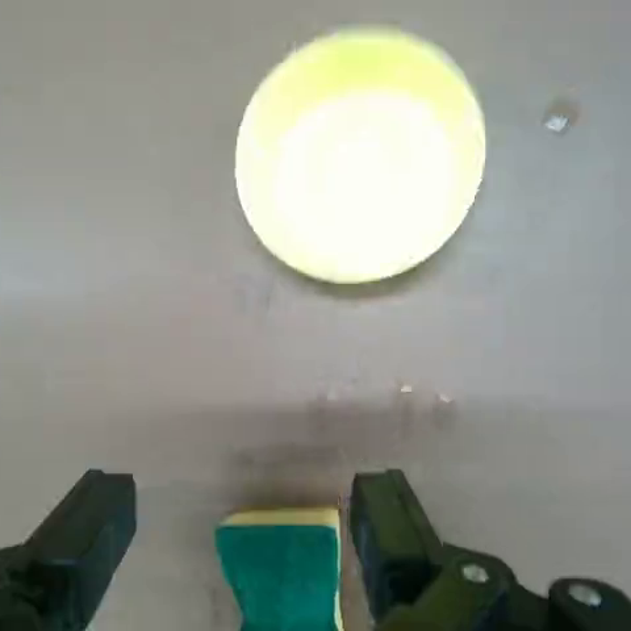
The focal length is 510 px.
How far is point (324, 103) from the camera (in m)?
0.279
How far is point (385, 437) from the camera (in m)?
0.287
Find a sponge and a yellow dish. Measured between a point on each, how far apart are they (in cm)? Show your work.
Sponge: at (280, 568), depth ≈ 25.9 cm
Yellow dish: at (362, 157), depth ≈ 28.3 cm
Gap across the image ≈ 22.3 cm
Depth gap = 28.3 − 25.9 = 2.4 cm
Distance = √(gap across the image² + depth gap²) = √(22.3² + 2.4²) = 22.4 cm
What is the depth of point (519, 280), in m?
0.271
